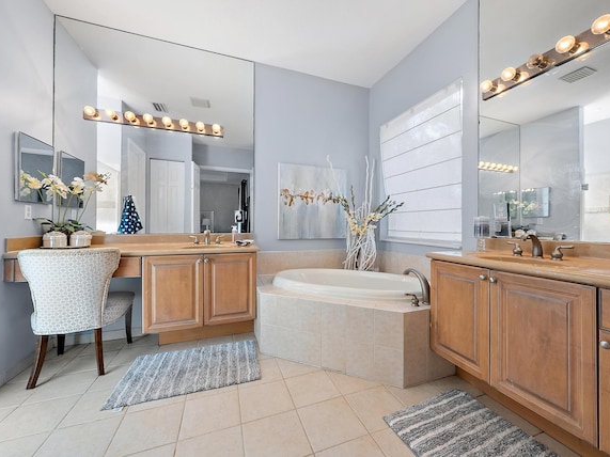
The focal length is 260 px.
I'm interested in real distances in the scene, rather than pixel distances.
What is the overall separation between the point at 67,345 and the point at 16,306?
2.00 ft

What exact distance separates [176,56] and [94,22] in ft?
2.08

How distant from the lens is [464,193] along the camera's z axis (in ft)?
6.75

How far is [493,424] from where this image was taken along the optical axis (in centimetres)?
135

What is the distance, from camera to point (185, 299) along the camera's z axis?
82.3 inches

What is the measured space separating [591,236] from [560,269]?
612mm

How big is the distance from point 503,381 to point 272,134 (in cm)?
276

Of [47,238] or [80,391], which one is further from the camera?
[47,238]

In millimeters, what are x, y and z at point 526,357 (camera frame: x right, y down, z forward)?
(990, 574, 1137)

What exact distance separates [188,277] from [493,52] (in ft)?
9.14

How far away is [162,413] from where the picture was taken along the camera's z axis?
150 centimetres

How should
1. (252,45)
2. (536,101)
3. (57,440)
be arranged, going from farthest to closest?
(252,45) → (536,101) → (57,440)

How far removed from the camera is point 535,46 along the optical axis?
5.25 feet

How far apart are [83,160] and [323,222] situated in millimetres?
2314

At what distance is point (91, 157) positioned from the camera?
7.91ft

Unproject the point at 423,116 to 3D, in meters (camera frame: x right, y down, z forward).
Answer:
(1.13, -1.06, 2.46)

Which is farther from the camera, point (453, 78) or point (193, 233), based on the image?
point (193, 233)

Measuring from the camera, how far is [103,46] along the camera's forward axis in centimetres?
242

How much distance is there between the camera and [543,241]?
5.16ft

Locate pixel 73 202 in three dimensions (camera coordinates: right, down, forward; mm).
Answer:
(-1952, -222, 2314)

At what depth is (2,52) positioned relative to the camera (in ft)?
5.70

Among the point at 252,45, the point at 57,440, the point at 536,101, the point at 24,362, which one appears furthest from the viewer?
the point at 252,45
